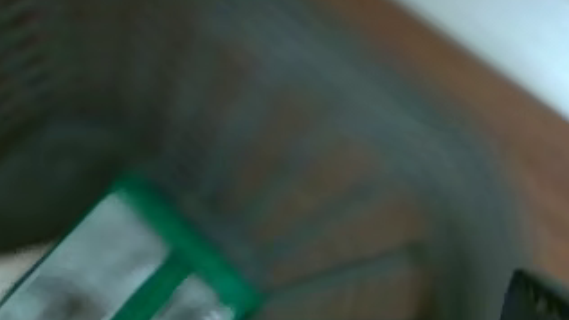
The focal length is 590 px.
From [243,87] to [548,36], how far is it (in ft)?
1.243

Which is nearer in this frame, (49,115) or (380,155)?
(380,155)

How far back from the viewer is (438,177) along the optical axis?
0.235 m

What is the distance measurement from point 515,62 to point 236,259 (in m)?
0.346

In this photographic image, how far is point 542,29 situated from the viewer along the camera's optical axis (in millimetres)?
545

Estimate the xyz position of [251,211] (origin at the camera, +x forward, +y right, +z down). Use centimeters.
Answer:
(39.1, -2.3, 3.3)

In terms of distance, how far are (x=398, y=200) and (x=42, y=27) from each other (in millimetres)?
223

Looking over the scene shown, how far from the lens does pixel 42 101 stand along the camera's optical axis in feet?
1.322

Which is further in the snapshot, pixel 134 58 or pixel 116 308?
pixel 116 308

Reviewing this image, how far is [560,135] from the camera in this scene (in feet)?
1.965

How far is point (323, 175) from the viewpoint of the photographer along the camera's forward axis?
294 millimetres

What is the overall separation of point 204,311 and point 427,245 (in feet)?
0.717

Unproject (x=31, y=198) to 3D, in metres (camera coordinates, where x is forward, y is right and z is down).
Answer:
(0.427, -0.191, 0.030)

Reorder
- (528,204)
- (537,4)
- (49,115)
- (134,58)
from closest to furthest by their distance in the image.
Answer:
(134,58), (49,115), (537,4), (528,204)

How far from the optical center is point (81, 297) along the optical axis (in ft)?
1.272

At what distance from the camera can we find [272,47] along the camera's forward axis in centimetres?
24.4

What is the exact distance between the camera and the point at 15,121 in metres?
0.396

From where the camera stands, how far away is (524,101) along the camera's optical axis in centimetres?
60.3

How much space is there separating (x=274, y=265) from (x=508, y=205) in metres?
0.218

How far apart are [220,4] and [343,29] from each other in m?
0.054

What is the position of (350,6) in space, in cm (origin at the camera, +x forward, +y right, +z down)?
(59.5, 6.6, -15.7)

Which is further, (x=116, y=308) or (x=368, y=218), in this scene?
(x=116, y=308)

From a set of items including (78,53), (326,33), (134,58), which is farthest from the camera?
(78,53)
